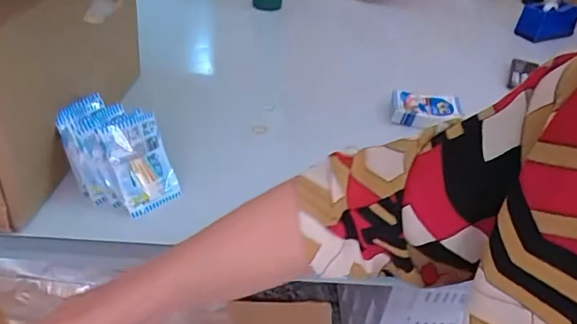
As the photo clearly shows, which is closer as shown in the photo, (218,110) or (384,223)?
(384,223)

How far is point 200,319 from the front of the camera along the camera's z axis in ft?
1.349

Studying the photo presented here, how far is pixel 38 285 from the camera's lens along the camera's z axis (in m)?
0.449

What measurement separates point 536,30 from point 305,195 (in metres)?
1.119

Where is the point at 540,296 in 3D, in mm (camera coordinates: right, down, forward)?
(122, 65, 241)

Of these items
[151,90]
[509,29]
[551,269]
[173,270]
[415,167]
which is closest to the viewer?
[551,269]

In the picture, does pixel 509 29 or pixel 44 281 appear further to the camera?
pixel 509 29

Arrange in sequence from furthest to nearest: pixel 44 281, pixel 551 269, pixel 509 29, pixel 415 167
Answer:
1. pixel 509 29
2. pixel 44 281
3. pixel 415 167
4. pixel 551 269

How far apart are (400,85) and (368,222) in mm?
1777

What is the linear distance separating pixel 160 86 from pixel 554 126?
3.829 feet

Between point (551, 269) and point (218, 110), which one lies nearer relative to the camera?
point (551, 269)

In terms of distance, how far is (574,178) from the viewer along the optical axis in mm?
221

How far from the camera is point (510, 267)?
0.824ft

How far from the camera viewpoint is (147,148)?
1.823ft

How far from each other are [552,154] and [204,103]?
134.8 cm

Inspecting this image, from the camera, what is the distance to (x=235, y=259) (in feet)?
1.184

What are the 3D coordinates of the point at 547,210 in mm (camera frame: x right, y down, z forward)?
(120, 22, 230)

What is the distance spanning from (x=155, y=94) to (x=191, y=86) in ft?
0.352

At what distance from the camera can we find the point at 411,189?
1.014ft

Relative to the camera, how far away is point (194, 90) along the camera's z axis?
1.404 m

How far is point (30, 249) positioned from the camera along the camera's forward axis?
555mm

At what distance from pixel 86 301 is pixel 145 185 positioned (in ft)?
0.784

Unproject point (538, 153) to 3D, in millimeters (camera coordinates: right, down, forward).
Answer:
(116, -4, 231)
